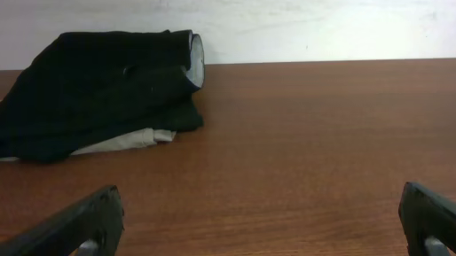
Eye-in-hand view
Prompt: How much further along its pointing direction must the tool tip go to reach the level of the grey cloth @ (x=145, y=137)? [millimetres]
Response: Roughly 234 mm ahead of the tips.

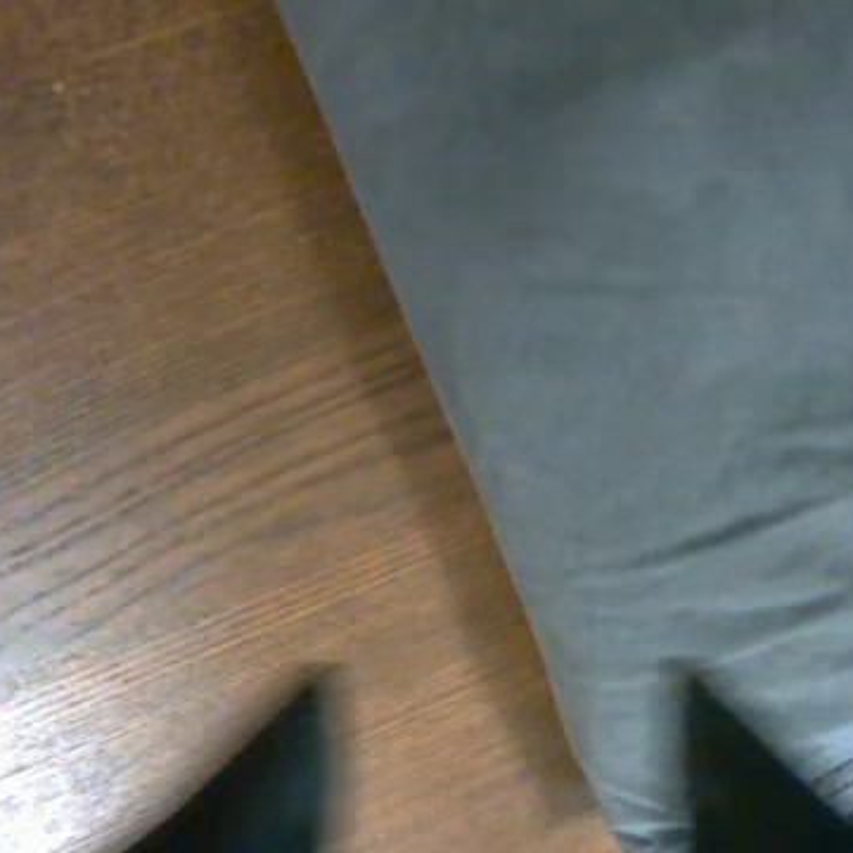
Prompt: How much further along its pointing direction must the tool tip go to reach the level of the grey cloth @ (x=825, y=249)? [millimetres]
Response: Roughly 116 mm ahead of the tips.

